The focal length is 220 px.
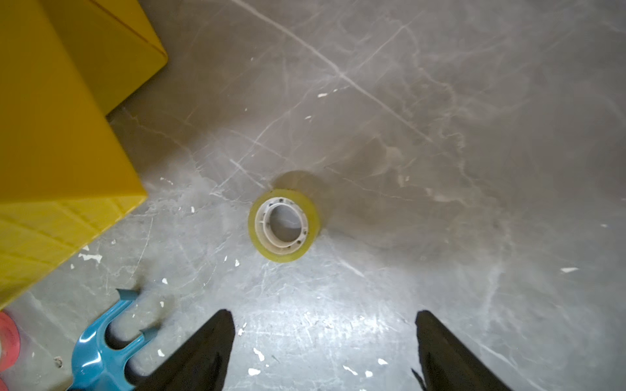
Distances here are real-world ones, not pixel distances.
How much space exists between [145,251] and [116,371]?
93 mm

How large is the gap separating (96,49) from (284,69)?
11.2cm

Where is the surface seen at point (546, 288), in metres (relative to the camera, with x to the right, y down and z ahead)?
(0.142, 0.053, 0.138)

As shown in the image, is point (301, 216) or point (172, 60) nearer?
point (301, 216)

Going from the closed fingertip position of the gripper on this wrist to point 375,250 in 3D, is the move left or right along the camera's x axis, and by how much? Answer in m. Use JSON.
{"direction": "right", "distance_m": 0.038}

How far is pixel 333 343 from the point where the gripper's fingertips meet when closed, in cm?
8.0

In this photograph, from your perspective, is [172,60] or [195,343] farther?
[172,60]

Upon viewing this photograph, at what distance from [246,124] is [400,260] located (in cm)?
14.3

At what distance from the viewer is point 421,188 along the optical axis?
148 mm

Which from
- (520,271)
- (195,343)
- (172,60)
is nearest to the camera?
(195,343)

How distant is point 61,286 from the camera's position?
7.67 inches

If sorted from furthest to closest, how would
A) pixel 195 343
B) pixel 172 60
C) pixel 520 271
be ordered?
pixel 172 60 → pixel 520 271 → pixel 195 343

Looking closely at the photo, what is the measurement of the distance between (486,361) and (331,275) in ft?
0.369

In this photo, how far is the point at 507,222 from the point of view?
14.0 centimetres

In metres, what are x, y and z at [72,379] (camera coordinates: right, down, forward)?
(-0.206, 0.142, 0.183)

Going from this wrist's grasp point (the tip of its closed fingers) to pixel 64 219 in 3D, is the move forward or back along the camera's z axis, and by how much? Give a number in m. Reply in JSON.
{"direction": "back", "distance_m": 0.024}

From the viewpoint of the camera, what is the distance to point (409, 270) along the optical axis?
15.0 cm

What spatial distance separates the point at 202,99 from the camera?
170 mm

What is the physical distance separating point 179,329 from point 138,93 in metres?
0.182

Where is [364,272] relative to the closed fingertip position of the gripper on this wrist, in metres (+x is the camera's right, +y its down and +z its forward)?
(0.031, -0.001, 0.059)

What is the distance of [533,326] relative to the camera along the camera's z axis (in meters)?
0.139

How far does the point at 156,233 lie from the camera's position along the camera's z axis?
179 mm

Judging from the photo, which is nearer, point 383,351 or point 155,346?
point 383,351

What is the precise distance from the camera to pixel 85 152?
7.7 centimetres

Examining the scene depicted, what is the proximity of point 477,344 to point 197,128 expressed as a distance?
24.5cm

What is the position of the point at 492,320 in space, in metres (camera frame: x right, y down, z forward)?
(0.112, 0.075, 0.143)

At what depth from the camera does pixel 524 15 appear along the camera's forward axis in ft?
0.448
